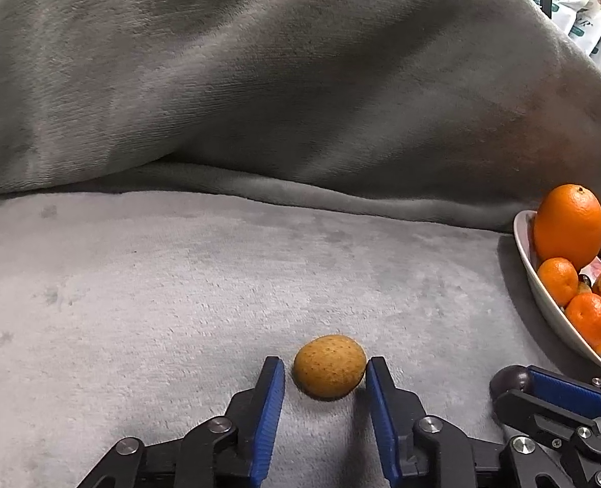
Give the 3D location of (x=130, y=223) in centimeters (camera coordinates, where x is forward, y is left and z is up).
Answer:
(16.0, 9.7, 1.4)

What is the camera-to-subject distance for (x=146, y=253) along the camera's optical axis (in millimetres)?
148

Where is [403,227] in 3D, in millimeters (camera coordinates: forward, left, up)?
(208, -71, 12)

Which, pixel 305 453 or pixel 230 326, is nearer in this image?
pixel 305 453

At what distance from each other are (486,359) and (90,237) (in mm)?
228

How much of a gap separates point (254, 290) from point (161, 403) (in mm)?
67

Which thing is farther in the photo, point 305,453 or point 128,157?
point 128,157

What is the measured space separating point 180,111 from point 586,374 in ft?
1.045

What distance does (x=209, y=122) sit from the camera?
165 millimetres

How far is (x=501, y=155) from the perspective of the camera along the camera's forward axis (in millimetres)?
193

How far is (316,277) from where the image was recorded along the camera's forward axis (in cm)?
15.9

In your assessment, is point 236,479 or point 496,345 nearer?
point 236,479

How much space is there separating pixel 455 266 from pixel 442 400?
0.099m

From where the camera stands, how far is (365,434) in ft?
0.342

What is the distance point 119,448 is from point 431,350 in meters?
0.139

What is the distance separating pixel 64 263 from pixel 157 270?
0.056 metres

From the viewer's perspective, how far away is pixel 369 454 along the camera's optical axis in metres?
0.098

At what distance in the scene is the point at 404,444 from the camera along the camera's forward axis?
0.214 feet

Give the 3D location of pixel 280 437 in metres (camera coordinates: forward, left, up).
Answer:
(0.099, 0.008, -0.070)

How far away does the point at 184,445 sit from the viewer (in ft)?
0.210

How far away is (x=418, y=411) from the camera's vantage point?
0.258 ft

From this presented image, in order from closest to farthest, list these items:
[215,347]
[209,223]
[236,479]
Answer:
[236,479] → [215,347] → [209,223]

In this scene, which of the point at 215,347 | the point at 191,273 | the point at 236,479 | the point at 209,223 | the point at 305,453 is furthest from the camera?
the point at 209,223
